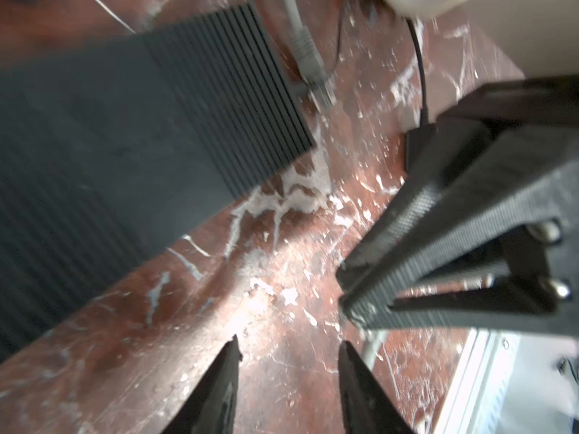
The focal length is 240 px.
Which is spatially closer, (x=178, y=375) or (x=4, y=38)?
(x=4, y=38)

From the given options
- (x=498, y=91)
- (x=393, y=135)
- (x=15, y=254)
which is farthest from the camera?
(x=393, y=135)

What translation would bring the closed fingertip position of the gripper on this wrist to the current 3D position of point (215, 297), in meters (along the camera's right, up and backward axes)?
(-0.037, 0.012, -0.030)

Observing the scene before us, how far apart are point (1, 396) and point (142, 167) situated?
91mm

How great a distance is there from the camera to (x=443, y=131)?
0.103 metres

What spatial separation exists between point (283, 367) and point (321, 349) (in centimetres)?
2.9

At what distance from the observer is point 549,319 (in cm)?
7.8

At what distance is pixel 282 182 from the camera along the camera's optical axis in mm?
145

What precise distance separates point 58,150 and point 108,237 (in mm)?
28

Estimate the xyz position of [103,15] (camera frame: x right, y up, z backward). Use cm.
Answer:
(-7.7, 7.8, -10.0)

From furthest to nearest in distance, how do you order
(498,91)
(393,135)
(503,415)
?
(503,415)
(393,135)
(498,91)

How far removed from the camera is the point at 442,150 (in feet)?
0.318

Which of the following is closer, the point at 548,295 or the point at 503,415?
the point at 548,295

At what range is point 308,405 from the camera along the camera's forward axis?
0.512 feet

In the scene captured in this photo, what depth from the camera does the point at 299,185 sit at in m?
0.152

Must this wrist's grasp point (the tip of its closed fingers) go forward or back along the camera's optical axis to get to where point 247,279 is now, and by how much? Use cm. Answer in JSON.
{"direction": "forward", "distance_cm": 4.0}

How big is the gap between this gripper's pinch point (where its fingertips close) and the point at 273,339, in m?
0.052

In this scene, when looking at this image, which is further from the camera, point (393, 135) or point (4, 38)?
point (393, 135)

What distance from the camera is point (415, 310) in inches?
3.56

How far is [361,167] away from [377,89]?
0.062 metres

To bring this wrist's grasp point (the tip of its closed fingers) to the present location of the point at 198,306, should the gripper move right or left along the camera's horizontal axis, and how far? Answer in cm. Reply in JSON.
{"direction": "left", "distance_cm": 4.4}

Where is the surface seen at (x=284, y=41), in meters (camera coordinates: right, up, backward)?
(-0.003, 0.098, -0.146)

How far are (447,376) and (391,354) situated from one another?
0.101 metres

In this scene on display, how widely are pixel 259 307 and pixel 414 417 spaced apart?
192 millimetres

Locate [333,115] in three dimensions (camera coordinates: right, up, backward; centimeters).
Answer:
(3.0, 6.5, -16.6)

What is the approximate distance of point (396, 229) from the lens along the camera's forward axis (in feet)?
0.324

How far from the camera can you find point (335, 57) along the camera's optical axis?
0.547ft
